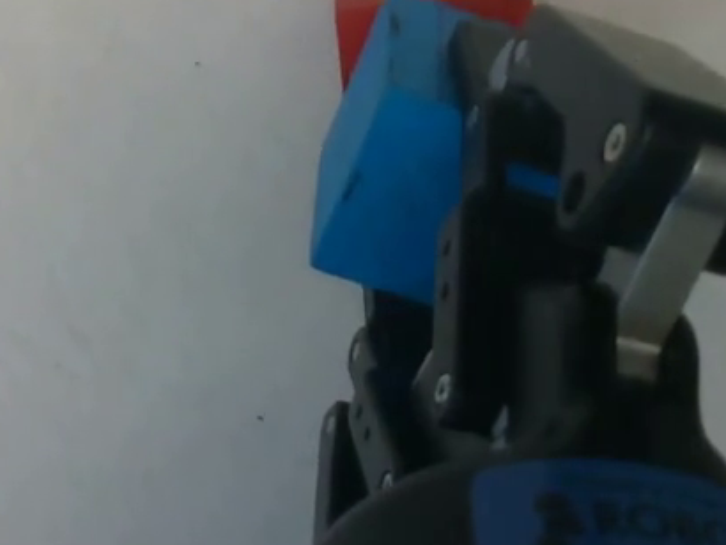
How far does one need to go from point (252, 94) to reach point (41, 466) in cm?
18.8

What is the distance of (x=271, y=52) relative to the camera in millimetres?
330

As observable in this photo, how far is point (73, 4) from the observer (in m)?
0.320

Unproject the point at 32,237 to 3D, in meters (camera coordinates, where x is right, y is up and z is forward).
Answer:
(-0.113, 0.012, 0.367)

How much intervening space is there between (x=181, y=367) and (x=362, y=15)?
179 millimetres

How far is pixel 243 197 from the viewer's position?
359mm

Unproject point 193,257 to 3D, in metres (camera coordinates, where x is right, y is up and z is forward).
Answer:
(-0.059, 0.005, 0.373)

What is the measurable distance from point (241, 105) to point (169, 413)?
0.446ft

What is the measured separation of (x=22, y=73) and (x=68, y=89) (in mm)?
14

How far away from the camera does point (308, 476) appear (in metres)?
0.436

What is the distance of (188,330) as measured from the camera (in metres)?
0.391

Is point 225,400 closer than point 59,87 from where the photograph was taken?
No

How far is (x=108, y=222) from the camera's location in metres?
0.363

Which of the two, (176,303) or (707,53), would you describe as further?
(176,303)

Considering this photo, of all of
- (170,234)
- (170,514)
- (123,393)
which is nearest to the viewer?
(170,234)

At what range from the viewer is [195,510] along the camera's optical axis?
0.446 meters

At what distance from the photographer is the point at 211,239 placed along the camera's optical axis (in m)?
0.368

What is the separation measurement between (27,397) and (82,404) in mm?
21

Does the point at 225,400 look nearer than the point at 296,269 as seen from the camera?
No

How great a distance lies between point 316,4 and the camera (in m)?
0.321

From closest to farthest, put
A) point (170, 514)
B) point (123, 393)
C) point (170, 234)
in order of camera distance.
point (170, 234) → point (123, 393) → point (170, 514)

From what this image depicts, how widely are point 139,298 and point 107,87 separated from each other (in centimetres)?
8.1

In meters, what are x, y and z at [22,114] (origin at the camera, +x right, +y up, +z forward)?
(-0.108, 0.050, 0.340)
